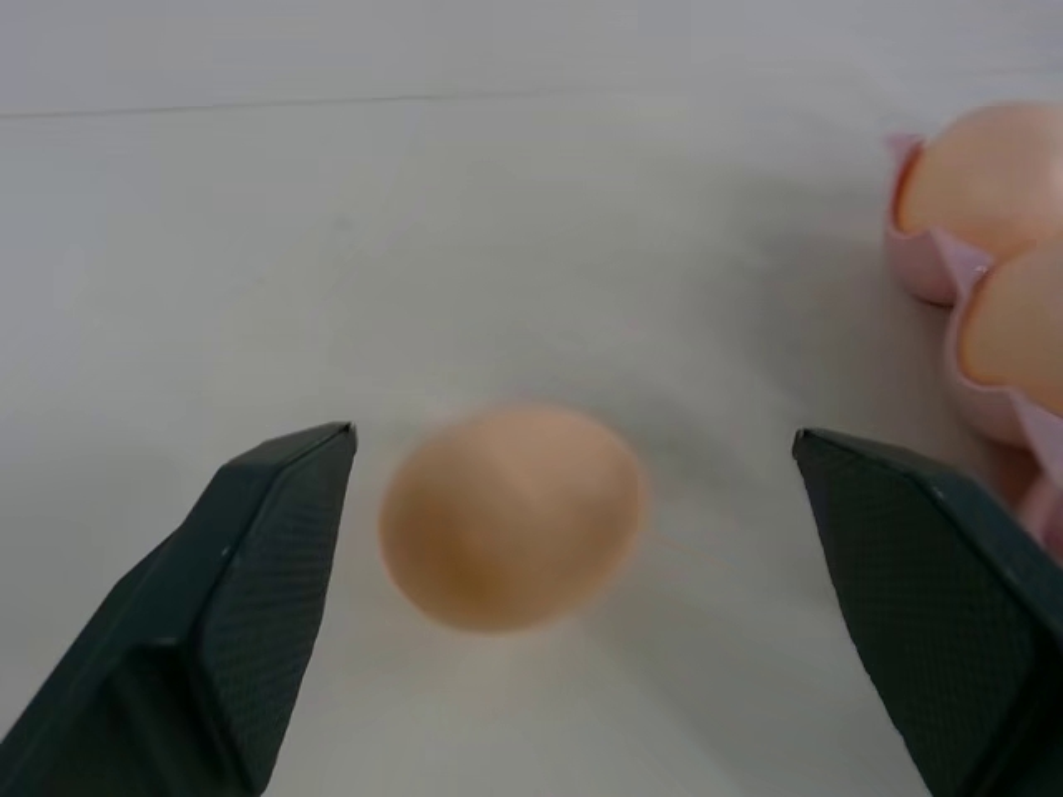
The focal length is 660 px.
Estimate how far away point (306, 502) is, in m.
0.078
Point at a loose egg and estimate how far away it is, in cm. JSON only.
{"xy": [510, 513], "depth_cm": 11.2}
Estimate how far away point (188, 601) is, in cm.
5.8
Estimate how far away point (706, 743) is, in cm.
10.1
